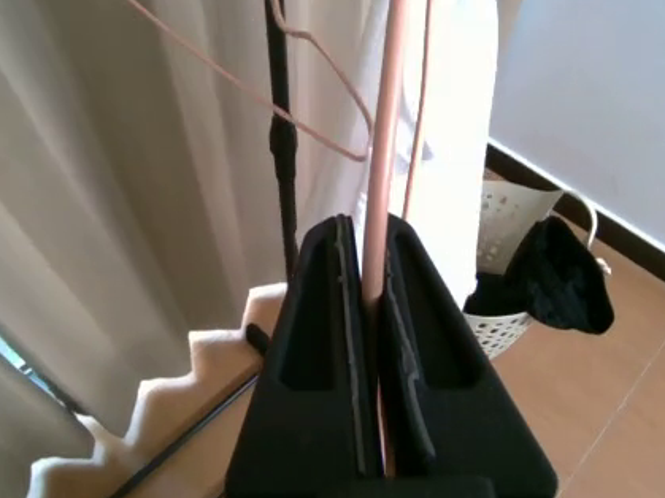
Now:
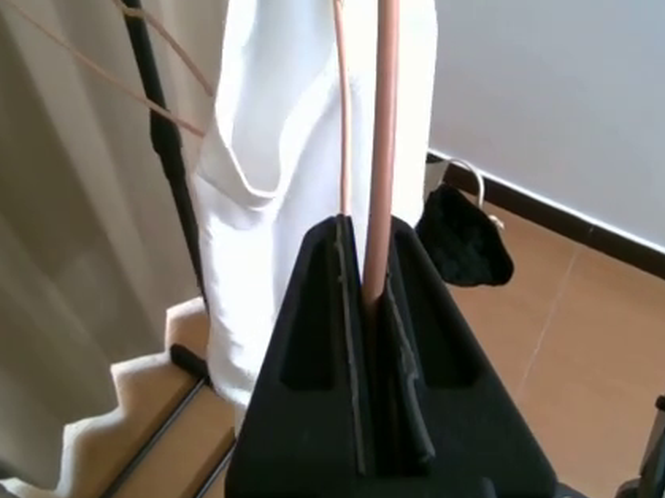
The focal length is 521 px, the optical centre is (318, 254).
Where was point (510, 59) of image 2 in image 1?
[654, 92]
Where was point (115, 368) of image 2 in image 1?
[193, 336]
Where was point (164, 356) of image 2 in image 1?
[239, 332]
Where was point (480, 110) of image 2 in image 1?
[607, 140]
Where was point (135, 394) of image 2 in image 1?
[208, 363]
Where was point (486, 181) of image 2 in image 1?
[601, 218]
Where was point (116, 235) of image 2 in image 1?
[218, 215]
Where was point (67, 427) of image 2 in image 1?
[143, 382]
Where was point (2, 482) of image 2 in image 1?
[79, 418]
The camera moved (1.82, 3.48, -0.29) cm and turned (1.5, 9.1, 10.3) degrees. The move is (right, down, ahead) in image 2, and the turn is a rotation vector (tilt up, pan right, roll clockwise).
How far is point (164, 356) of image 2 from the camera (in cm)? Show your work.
Match in image 1: (239, 332)
Lens distortion: small
Without the rotation = (239, 332) rotated by (-1.5, -9.1, -10.3) degrees = (169, 370)
Shift in y = 370 - 356 = 14 px
Pixels from centre = 370 - 254 = 116 px
Depth = (focal length × move down - pixels from centre × move ahead) / shift = (521 × 3.48 - 116 × (-0.29)) / 14 = (1813.08 - (-33.64)) / 14 = 1846.72 / 14 = 131.9 cm
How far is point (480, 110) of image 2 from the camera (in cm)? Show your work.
Match in image 1: (607, 140)
Lens distortion: small
Without the rotation = (607, 140) rotated by (-1.5, -9.1, -10.3) degrees = (484, 122)
Shift in y = 122 - 110 = 12 px
Pixels from centre = 122 - 254 = -132 px
Depth = (focal length × move down - pixels from centre × move ahead) / shift = (521 × 3.48 - (-132) × (-0.29)) / 12 = (1813.08 - 38.28) / 12 = 1774.8 / 12 = 147.9 cm
